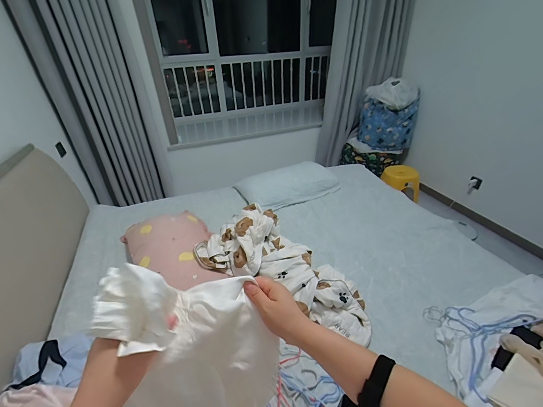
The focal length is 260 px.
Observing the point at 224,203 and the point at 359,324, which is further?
the point at 224,203

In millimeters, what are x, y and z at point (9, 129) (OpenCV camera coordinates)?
(-1527, -430, 1526)

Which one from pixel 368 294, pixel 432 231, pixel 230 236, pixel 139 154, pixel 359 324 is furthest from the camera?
pixel 139 154

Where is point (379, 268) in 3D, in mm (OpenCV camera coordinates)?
(511, 304, 1229)

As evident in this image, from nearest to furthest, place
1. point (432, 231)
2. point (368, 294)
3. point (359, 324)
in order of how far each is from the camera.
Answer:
point (359, 324) → point (368, 294) → point (432, 231)

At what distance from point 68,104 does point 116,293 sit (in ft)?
7.149

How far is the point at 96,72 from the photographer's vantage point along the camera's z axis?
6.141 feet

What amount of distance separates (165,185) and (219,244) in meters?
1.360

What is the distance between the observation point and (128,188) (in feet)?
7.678

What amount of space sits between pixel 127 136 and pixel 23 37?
0.817 meters

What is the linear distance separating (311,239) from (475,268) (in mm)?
750

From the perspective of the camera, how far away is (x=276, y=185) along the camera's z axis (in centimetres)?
163.6

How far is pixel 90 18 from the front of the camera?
1716 mm

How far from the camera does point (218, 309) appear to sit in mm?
359

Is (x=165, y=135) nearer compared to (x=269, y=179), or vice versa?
(x=269, y=179)

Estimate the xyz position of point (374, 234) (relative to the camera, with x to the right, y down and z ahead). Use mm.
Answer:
(586, 175, 1486)

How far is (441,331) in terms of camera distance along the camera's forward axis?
3.057 feet

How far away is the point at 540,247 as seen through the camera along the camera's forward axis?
1.924m

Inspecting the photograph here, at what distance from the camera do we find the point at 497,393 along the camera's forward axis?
2.407 feet

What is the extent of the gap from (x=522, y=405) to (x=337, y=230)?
0.965m

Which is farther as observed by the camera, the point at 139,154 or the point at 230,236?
the point at 139,154

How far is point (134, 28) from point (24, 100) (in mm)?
869

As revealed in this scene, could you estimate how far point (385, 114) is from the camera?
247.1 cm
